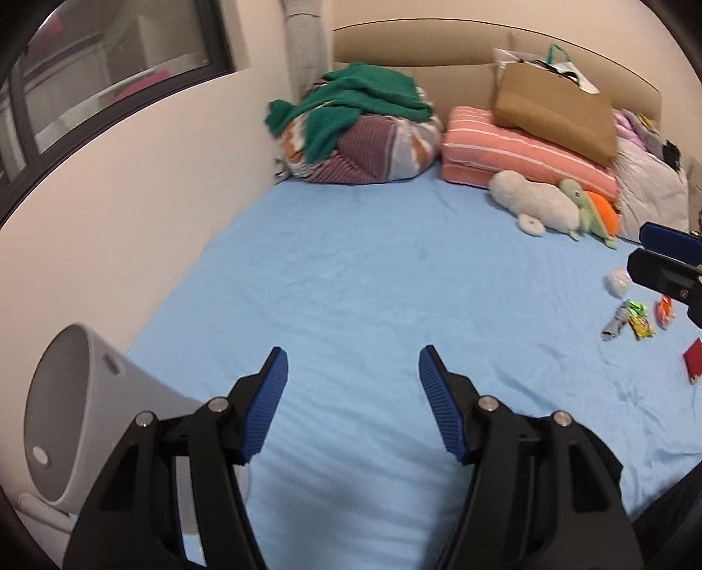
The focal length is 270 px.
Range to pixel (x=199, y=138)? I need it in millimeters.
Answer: 635 millimeters
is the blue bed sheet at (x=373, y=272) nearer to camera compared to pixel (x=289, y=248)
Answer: Yes
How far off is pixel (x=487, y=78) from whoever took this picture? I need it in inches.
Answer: 31.4 inches
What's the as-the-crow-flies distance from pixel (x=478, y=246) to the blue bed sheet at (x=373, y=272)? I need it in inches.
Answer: 10.3 inches
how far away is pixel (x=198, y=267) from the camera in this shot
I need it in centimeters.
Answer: 69.0 centimeters
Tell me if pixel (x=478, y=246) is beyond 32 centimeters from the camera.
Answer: Yes
